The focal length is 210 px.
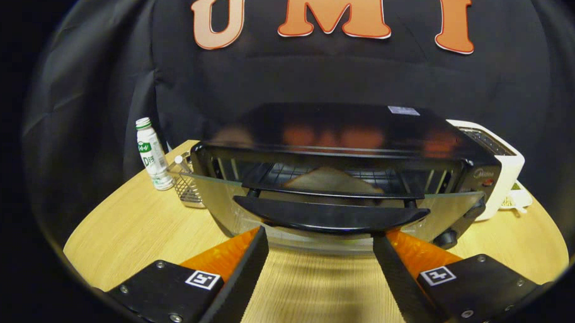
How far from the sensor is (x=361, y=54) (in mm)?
484

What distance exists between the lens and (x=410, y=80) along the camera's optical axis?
476 millimetres

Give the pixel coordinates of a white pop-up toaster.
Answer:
(510, 172)

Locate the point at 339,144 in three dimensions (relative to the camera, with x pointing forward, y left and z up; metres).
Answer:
(0.175, -0.045, 0.017)

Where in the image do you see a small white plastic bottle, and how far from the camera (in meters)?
(153,154), 0.373 meters

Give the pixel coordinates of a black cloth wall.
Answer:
(100,75)

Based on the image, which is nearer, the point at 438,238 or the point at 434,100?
the point at 438,238

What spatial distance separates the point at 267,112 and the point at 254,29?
0.481 metres

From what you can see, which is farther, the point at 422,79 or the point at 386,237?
the point at 422,79

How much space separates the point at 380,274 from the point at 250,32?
0.775m

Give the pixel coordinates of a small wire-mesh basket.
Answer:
(188, 188)

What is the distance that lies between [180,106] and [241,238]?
85.6 cm

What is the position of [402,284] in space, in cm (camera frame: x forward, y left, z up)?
(7.3, -5.3, -7.4)

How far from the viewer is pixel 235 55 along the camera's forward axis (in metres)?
0.602

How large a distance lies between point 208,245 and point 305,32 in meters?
0.649

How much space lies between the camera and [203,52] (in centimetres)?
62.8

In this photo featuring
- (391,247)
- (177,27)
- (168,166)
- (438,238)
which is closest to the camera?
(391,247)

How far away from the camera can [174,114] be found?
82.0cm

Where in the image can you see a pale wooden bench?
(119, 238)

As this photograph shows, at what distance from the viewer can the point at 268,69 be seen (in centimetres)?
59.5

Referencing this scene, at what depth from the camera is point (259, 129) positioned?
0.221 meters

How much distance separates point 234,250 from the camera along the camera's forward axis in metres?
0.115
